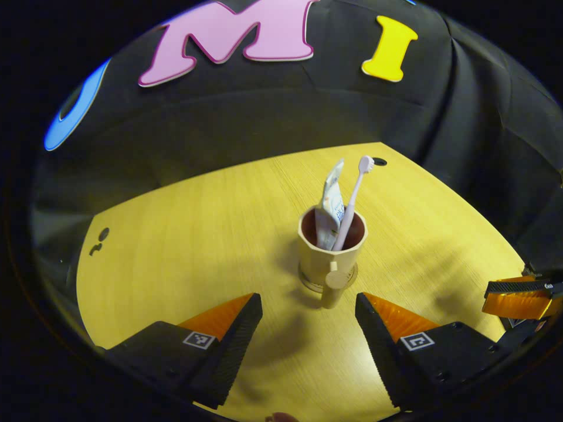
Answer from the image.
[request] What is the distance between the camera and the surface at [347, 337]?
[reply] 7.0 in
[request] Checking: how far is the surface at [215, 145] from the surface at [370, 148]?
[reply] 19.1 in
[request] What is the depth value of the surface at [196, 232]?
[reply] 13.6 in
